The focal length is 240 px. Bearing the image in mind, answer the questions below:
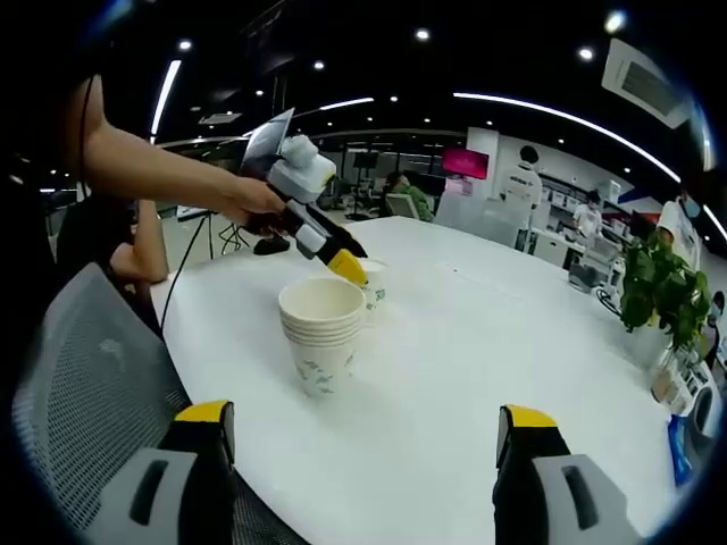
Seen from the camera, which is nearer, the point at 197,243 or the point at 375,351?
the point at 375,351

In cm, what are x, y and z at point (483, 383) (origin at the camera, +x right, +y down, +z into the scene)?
(15.0, 11.9, 26.0)

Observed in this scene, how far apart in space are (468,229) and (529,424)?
3.879 ft

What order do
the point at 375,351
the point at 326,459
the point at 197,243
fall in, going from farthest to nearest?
the point at 197,243 > the point at 375,351 > the point at 326,459

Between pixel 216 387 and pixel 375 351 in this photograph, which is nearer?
pixel 216 387

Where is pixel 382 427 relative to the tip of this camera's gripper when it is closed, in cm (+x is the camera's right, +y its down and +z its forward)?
(0.5, 7.9, 7.6)

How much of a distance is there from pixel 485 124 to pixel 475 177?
7.808 feet

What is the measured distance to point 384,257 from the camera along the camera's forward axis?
0.636 meters

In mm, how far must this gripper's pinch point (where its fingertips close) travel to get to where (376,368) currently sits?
155

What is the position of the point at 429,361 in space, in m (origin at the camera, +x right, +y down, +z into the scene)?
(0.084, 0.095, 0.294)

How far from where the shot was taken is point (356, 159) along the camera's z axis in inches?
160.47

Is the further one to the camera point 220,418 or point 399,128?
point 399,128

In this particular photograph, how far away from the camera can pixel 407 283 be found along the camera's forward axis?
19.72 inches

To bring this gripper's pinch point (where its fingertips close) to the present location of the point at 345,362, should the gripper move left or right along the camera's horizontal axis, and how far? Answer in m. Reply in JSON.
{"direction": "left", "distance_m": 0.030}

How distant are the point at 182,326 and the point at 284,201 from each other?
254mm

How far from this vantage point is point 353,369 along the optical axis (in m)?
0.272

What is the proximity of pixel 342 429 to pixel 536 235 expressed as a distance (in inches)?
108.90

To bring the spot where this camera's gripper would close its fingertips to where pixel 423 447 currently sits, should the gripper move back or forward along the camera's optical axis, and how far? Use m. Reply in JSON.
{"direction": "forward", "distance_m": 0.055}

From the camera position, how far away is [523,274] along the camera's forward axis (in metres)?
0.662

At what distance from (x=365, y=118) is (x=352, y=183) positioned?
5.551ft

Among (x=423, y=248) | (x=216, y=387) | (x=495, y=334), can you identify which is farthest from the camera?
(x=423, y=248)

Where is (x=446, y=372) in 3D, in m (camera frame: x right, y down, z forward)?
(0.103, 0.105, 0.275)

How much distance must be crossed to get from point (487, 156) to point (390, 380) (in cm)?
318.2

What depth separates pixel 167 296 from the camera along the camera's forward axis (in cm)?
35.7

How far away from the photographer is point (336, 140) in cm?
489.4

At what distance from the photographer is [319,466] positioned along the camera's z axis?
0.524 feet

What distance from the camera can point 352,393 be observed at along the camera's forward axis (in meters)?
0.240
